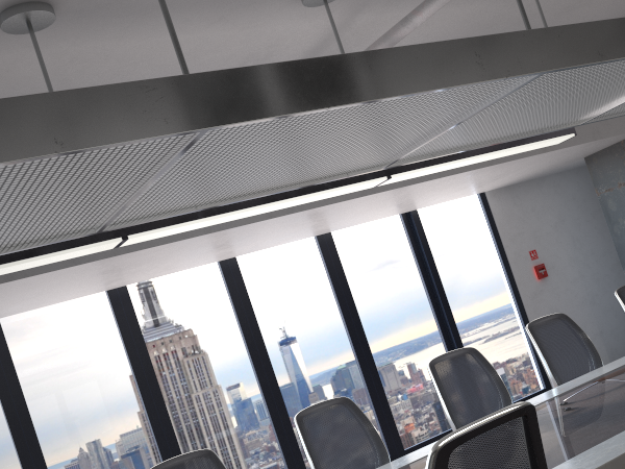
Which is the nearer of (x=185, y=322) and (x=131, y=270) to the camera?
(x=131, y=270)

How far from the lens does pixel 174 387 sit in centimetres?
865

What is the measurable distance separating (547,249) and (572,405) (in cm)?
656

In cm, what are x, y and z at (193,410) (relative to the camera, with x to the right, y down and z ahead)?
(-111, 164, 867)

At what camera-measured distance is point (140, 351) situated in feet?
28.1

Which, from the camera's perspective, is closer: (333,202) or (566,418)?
(566,418)

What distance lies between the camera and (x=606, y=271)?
11.5 meters

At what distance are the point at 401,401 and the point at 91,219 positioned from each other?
6.28 m

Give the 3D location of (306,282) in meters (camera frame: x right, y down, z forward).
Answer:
(-0.06, 0.50, 9.58)

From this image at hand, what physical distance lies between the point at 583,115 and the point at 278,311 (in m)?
4.44

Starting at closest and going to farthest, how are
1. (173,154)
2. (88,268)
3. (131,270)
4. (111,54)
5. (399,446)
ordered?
1. (173,154)
2. (111,54)
3. (88,268)
4. (131,270)
5. (399,446)

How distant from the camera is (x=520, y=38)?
12.9ft

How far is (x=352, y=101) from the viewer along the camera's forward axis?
11.3 feet

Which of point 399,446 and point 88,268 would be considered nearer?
point 88,268

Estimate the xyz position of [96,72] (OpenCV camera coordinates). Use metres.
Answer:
(-1.21, -0.91, 5.40)

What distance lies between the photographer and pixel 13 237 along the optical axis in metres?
3.90

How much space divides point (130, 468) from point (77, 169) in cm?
564

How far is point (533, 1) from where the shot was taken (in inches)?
265

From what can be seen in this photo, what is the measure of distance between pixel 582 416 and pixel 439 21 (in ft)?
10.5

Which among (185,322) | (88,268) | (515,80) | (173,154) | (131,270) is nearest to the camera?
(173,154)

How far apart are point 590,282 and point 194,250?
578 centimetres

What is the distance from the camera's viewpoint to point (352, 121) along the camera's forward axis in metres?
3.80

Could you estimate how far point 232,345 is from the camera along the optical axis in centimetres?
903
